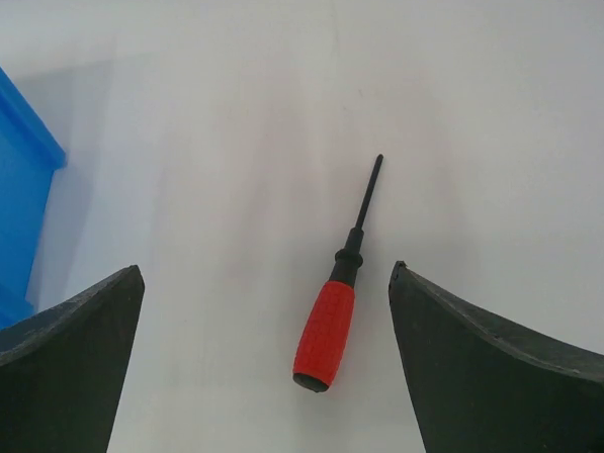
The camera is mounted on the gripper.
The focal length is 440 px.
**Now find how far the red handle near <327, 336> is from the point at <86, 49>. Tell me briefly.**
40.0 cm or so.

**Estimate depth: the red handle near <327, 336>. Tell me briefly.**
Close to 22.2 cm.

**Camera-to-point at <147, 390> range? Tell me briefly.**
About 23.4 cm from the camera.

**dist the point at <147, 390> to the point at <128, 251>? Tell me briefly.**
It comes to 9.7 cm.

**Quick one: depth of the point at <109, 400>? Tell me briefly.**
It's about 11.6 cm away.

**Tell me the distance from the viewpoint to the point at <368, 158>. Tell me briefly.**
31.4 cm or so.

